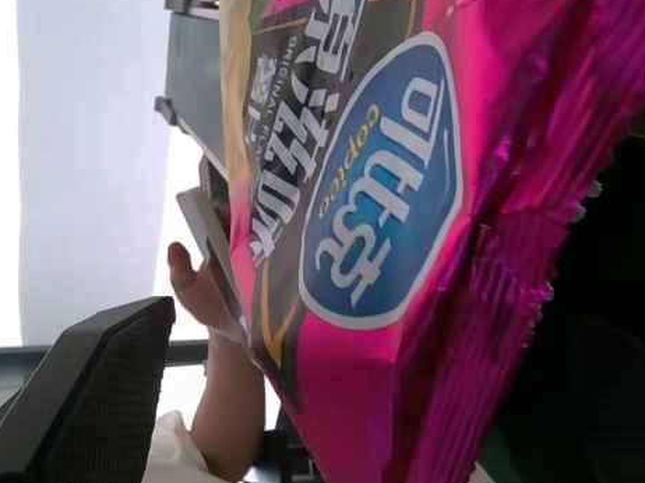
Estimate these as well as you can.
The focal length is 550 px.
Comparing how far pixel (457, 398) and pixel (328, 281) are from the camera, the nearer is pixel (457, 398).
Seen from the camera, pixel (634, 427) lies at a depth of 3 in.
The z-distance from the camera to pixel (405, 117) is 3 in.
